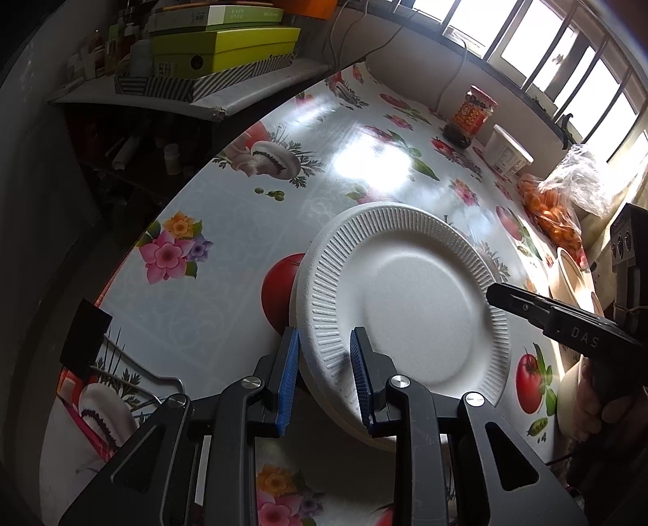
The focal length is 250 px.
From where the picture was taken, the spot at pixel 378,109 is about 15 inches away.
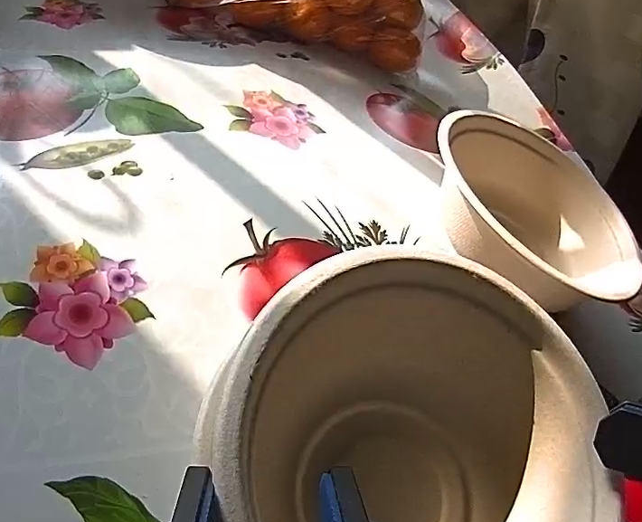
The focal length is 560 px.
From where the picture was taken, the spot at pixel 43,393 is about 7 inches away.
